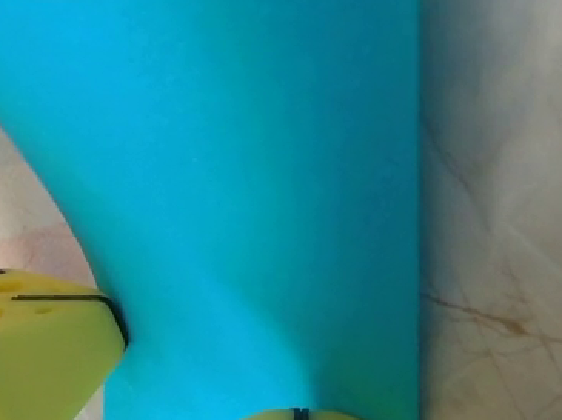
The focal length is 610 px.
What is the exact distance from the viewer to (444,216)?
67mm

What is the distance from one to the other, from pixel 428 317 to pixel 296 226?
0.022 meters

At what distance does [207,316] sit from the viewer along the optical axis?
0.113 metres

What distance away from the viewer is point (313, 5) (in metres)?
0.068

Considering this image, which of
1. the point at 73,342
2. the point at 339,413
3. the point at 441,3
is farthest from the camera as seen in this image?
the point at 73,342

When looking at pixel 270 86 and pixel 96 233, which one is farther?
pixel 96 233

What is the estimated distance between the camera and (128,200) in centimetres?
11.6

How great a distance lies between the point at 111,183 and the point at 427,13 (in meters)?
0.073

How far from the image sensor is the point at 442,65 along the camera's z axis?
6.2cm

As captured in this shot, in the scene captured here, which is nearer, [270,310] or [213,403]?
[270,310]

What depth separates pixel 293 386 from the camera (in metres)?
0.097

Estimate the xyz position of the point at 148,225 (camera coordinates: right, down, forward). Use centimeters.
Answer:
(-2.5, 0.3, 11.6)

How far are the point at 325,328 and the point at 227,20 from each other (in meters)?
0.044

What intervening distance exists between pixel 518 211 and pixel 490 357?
0.018m

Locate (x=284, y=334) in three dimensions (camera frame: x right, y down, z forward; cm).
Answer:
(0.1, 1.9, 9.4)

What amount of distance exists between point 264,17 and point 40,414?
0.101 m

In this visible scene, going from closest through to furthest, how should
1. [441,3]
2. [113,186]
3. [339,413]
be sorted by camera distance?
[441,3] < [339,413] < [113,186]

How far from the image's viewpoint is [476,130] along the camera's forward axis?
2.41 inches

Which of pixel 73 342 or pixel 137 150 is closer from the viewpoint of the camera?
pixel 137 150

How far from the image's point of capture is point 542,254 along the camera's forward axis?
0.059 m

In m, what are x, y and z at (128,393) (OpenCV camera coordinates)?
(-0.040, 0.048, 0.158)

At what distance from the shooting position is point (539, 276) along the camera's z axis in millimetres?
60

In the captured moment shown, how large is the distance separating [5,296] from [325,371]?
90 mm
